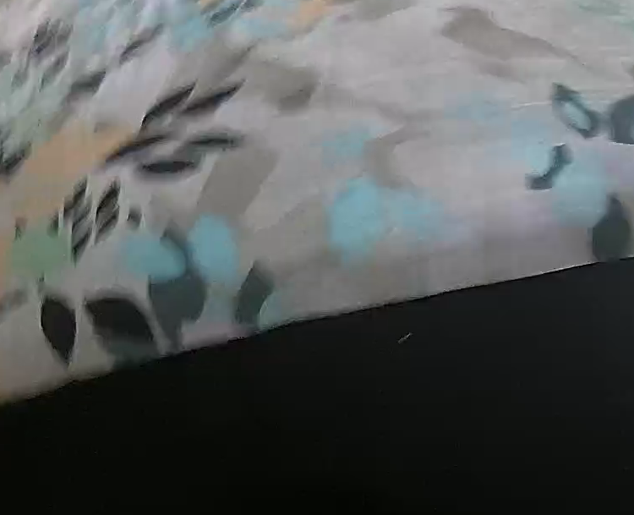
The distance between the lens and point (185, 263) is 18.7 cm.
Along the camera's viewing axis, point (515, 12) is 28.8 cm out.
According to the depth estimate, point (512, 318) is 14.5 cm from the camera.
